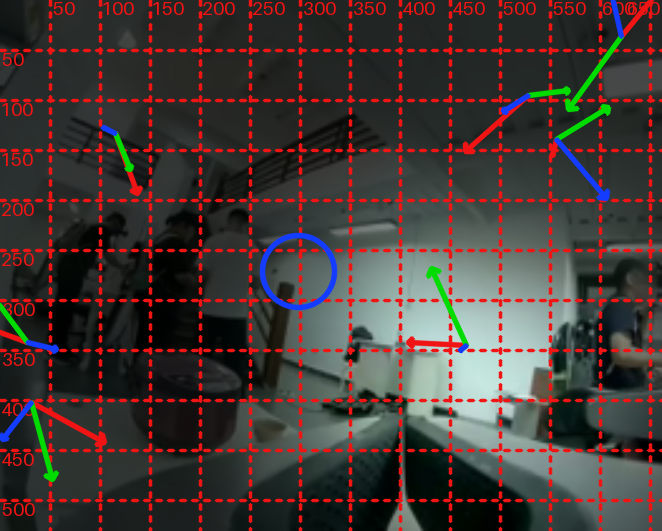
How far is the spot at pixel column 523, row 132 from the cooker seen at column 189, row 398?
It's about 9 ft.
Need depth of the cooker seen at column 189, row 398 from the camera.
Somewhere near 2 ft.
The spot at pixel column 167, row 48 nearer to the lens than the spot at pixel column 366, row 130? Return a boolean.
false
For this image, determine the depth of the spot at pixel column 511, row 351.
9 ft or so.
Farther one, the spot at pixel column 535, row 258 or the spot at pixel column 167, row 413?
Probably the spot at pixel column 535, row 258.
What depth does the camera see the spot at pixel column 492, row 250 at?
The depth is 10 ft.
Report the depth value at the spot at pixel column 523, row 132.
Its depth is about 6 ft.
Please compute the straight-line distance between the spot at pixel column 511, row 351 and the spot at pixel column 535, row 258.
About 4 ft, straight-line.
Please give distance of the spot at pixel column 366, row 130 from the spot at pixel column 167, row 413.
About 12 ft apart.
